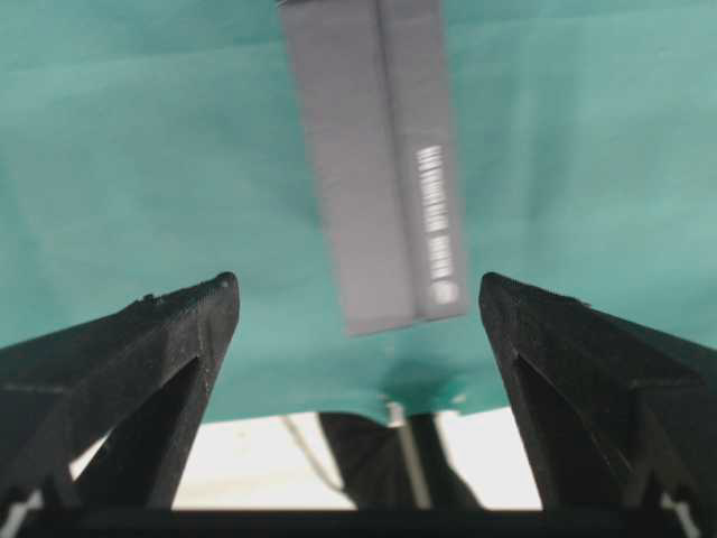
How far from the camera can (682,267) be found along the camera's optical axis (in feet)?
1.396

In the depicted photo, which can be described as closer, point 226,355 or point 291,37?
point 291,37

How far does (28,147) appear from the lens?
33.6cm

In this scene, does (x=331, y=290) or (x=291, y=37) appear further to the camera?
(x=331, y=290)

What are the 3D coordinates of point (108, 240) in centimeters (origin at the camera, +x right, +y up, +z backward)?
(-12.3, 1.2, -36.8)

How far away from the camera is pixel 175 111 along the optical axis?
1.103 feet

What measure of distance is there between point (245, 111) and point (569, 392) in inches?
10.22

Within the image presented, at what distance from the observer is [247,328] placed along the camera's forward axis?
40.8cm

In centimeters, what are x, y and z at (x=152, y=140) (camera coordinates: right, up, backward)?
(-9.3, 5.9, -34.2)

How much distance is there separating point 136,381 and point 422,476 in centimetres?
36.5

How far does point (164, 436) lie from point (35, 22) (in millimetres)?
245

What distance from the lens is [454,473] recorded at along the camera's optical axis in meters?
0.450

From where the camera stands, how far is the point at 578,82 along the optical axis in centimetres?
35.4

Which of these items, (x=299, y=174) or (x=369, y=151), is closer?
(x=369, y=151)

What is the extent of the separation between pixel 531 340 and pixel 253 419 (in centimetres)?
33.8

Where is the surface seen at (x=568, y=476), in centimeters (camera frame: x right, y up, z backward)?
(3.9, -3.7, -12.4)

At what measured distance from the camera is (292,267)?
389mm

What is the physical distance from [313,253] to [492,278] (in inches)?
9.27

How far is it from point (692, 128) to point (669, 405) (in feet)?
1.087

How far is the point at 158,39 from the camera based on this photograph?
318 mm

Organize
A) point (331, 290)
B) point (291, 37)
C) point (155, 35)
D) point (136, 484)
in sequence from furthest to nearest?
point (331, 290) > point (155, 35) > point (291, 37) > point (136, 484)

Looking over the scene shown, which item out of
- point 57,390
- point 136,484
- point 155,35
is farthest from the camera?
point 155,35

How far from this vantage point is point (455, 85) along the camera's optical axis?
0.346m
